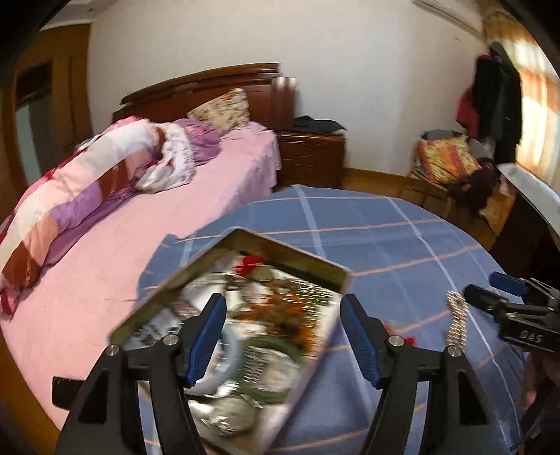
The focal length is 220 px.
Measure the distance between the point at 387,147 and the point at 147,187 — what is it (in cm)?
202.0

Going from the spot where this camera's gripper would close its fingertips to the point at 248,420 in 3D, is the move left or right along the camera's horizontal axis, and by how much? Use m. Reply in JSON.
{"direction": "left", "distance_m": 0.025}

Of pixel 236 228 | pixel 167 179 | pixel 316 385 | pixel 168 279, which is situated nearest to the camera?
pixel 316 385

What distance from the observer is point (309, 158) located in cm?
157.6

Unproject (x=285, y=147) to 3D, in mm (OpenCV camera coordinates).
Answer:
(28, -721, 1549)

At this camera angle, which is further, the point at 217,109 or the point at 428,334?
the point at 217,109

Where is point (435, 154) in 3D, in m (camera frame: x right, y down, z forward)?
(1.022, -0.577, 1.078)

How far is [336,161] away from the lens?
5.111ft

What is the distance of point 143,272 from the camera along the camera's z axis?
413mm

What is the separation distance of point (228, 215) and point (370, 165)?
2001 millimetres

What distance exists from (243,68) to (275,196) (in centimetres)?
169.6

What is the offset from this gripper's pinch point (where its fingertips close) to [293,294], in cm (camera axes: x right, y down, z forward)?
(1.3, 2.1, 9.2)

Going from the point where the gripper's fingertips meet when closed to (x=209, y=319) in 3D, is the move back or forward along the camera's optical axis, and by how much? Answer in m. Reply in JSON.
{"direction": "back", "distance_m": 0.044}

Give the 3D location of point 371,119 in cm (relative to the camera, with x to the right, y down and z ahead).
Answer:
(82.3, -112.7, 164.2)

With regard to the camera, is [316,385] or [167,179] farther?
[167,179]

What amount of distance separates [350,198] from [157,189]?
0.752 metres

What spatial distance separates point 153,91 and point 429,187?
8.760 ft

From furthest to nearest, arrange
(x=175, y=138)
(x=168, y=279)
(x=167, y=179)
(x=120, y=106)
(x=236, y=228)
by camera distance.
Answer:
(x=120, y=106) → (x=175, y=138) → (x=167, y=179) → (x=236, y=228) → (x=168, y=279)

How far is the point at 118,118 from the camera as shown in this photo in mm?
1559

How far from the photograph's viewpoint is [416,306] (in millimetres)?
216

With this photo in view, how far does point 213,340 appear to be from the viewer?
86 mm

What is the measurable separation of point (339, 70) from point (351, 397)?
2.088m

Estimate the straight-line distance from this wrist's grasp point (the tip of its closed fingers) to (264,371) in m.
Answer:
0.082

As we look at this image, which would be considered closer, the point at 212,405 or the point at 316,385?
the point at 212,405

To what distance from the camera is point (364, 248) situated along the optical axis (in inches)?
11.48

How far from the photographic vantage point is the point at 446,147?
1.045 meters

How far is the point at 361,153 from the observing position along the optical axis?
1875 millimetres
